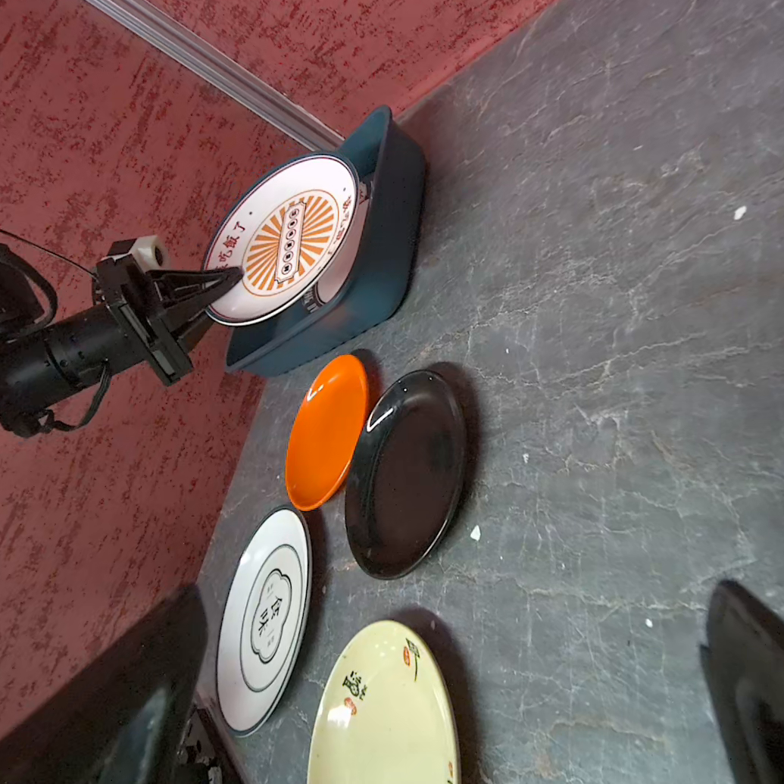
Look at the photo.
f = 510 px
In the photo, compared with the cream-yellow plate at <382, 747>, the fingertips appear higher.
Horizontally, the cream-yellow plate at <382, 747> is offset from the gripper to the left.
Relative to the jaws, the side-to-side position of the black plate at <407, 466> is 2.8cm to the left.
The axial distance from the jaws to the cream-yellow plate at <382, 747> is 11.9cm.
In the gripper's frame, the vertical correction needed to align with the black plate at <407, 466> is 19.4cm down.
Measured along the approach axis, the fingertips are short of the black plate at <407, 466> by 26.1cm.
